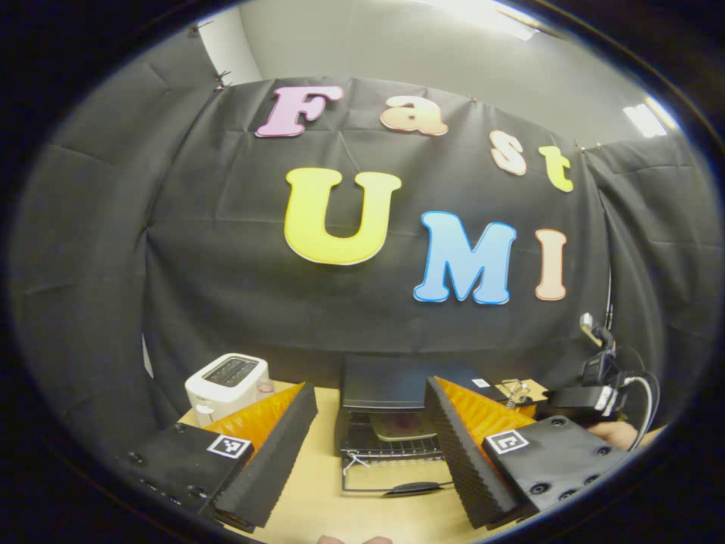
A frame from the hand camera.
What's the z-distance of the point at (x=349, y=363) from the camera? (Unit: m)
0.566
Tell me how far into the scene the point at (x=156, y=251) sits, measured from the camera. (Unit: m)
0.638
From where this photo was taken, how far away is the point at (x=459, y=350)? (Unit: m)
0.754
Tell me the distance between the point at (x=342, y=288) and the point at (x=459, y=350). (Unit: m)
0.476
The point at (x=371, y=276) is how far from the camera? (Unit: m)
0.735
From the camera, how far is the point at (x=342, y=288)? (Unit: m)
0.728
